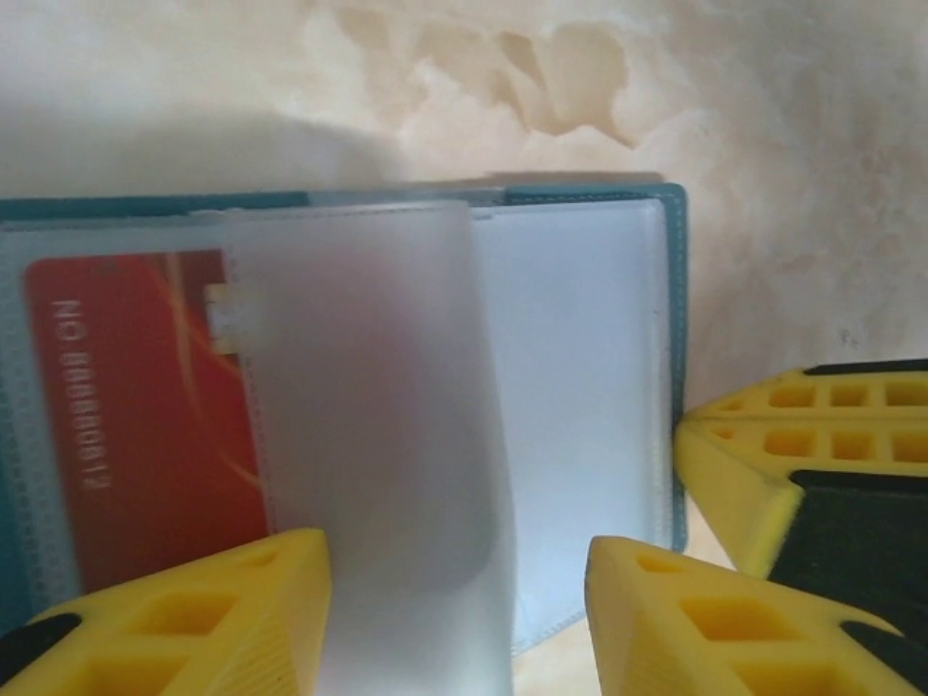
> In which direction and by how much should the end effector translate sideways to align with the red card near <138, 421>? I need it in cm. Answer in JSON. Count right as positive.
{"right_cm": -4.7}
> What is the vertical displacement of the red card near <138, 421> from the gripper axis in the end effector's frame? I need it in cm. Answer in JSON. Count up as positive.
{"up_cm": 2.6}
